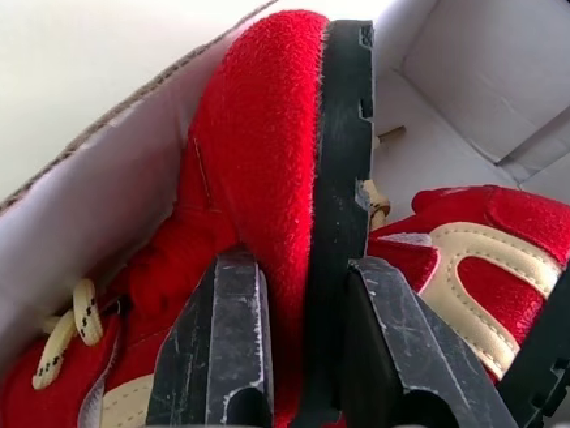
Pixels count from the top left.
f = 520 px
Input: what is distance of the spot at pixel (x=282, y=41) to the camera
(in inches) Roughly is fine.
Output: 4
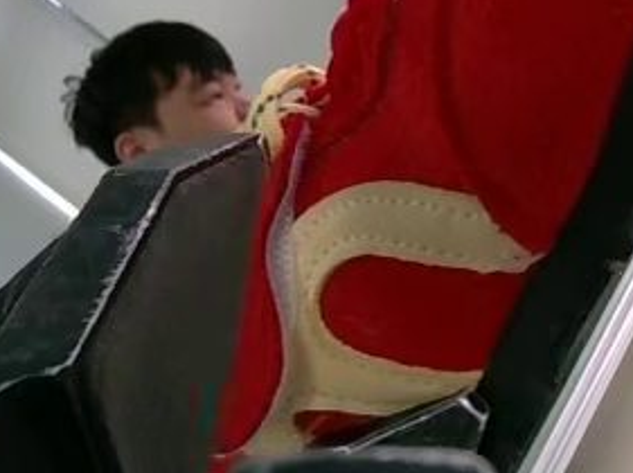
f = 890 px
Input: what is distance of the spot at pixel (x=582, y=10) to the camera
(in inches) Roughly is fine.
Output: 4
